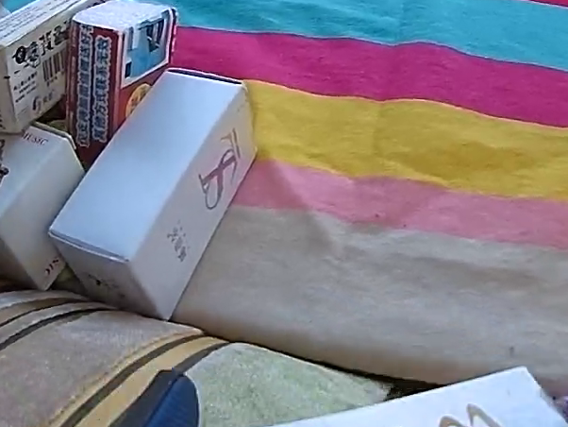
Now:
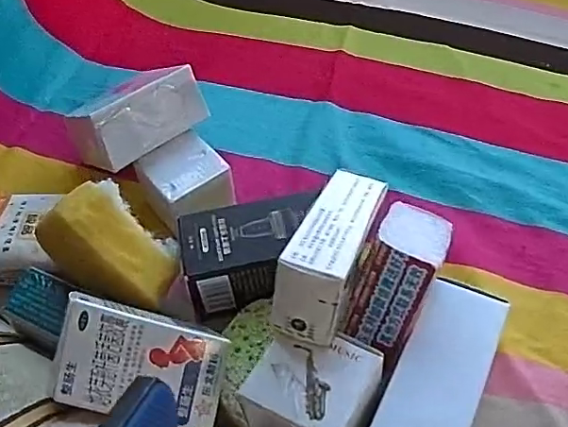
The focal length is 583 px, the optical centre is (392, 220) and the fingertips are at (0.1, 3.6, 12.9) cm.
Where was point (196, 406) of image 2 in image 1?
out of view
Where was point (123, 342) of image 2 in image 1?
out of view
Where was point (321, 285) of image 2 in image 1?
out of view
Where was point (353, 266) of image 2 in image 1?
[41, 47]
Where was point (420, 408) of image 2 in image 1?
[111, 196]
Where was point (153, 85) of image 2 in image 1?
out of view
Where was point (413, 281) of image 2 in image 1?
[102, 54]
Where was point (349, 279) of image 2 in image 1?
[42, 63]
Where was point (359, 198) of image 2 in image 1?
out of view
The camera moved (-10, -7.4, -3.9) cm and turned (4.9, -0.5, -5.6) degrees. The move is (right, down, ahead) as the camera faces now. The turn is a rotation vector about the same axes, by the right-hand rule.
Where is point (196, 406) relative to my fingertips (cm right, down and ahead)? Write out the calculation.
Match in image 1: out of view, so can't triangulate
Depth ≈ 21.5 cm
Right of the camera ≈ -7.8 cm
Down from the camera ≈ 7.4 cm
From the fingertips = (right, down, depth) − fingertips = (-7.8, 7.4, 21.5) − (0.1, 3.6, 12.9) = (-7.9, 3.8, 8.6) cm
Between the fingers? no
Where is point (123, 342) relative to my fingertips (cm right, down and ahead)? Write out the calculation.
Match in image 1: out of view, so can't triangulate
Depth ≈ 20.1 cm
Right of the camera ≈ -10.2 cm
Down from the camera ≈ 4.6 cm
From the fingertips = (right, down, depth) − fingertips = (-10.2, 4.6, 20.1) − (0.1, 3.6, 12.9) = (-10.3, 1.0, 7.2) cm
Between the fingers? no
